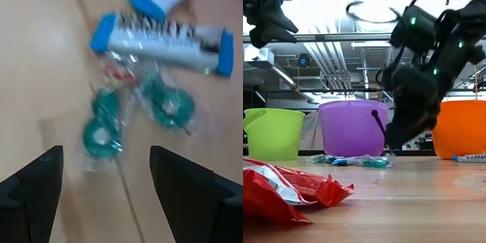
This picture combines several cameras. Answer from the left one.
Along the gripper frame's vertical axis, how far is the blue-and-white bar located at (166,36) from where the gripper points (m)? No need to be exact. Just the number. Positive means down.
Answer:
-0.06
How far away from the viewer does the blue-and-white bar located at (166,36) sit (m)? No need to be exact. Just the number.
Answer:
0.14
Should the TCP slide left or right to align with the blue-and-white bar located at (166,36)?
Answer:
right
